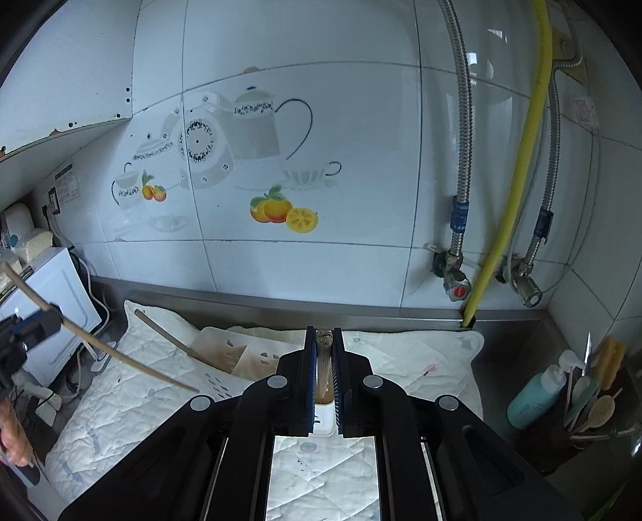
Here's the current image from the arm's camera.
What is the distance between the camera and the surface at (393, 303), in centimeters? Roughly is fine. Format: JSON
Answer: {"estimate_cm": 39}
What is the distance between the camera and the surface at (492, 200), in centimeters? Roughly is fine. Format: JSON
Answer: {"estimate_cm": 27}
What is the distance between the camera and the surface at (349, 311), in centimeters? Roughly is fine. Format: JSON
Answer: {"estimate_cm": 39}
